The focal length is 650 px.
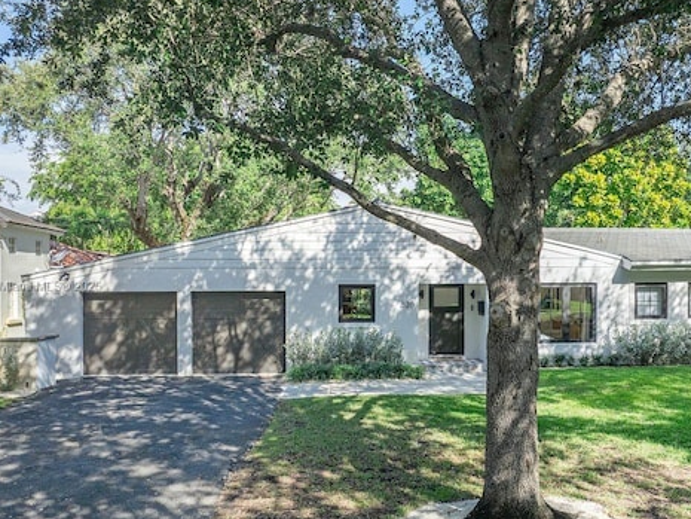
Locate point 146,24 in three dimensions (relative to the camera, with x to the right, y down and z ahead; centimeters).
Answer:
(-191, -226, 656)

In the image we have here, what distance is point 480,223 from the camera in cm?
590

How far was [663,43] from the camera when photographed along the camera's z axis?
22.0 ft

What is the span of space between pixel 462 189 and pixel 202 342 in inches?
449

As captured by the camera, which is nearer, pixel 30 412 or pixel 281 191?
pixel 30 412

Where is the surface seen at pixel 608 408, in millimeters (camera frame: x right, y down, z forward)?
(4488, 2535, 10778)

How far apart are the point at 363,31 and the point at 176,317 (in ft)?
32.3

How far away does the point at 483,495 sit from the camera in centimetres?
567

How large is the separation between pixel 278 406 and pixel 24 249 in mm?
23169

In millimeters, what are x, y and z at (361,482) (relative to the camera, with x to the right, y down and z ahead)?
(179, 2424, 7018)

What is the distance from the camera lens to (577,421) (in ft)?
32.0

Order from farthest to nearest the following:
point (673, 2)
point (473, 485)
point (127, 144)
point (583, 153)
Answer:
point (127, 144)
point (473, 485)
point (583, 153)
point (673, 2)

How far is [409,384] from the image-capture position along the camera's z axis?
13.9 meters

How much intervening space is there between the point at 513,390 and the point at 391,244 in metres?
10.7

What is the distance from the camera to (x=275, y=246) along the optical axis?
52.9ft

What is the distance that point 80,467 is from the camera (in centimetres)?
806

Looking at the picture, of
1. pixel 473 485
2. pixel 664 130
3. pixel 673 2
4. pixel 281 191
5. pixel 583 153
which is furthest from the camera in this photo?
pixel 281 191

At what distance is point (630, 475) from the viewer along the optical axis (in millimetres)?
7020

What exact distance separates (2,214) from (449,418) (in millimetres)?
24710

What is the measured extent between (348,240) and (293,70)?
8.54 meters

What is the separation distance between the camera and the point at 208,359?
1619 centimetres

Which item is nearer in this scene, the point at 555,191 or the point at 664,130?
the point at 664,130

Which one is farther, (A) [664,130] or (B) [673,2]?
(A) [664,130]
